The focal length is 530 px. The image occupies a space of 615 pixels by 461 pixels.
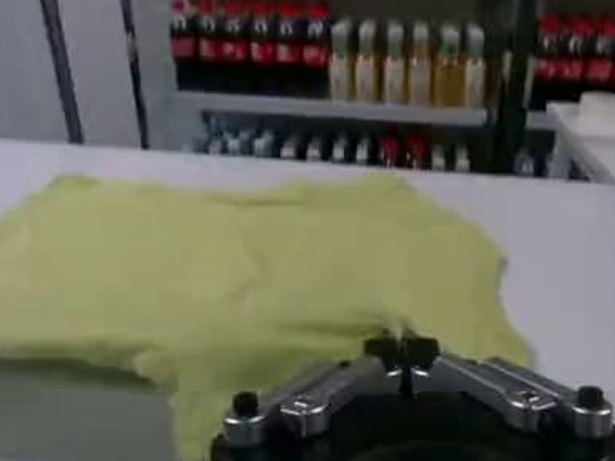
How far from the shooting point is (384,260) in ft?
1.65

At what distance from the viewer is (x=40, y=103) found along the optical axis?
7.441 ft

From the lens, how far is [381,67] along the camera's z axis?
4.610 feet

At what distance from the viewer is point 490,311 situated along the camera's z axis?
1.371 feet

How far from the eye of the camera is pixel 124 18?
136.6 centimetres

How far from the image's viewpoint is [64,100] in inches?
87.76

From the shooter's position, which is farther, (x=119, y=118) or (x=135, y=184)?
(x=119, y=118)

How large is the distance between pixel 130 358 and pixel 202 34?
1.25 meters

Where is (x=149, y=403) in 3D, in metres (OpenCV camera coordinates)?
(-0.097, 0.109, 0.346)

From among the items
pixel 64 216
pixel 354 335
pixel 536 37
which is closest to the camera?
pixel 354 335

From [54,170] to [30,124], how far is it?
69.80 inches

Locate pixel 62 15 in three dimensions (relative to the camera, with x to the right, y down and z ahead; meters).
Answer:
(-0.897, -0.801, 2.110)

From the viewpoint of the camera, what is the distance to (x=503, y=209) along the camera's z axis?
2.017ft

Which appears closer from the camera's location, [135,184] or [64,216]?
[64,216]

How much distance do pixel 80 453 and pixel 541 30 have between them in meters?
1.39

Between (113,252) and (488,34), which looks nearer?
(113,252)

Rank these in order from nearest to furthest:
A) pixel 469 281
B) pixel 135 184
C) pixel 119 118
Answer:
pixel 469 281 < pixel 135 184 < pixel 119 118

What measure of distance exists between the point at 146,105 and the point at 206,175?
0.90 m

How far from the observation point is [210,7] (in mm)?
1459

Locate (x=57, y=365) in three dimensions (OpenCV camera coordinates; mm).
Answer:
(-167, 92, 384)

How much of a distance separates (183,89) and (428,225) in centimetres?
115.0

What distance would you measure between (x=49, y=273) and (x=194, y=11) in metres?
1.15

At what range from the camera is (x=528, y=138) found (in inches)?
56.69
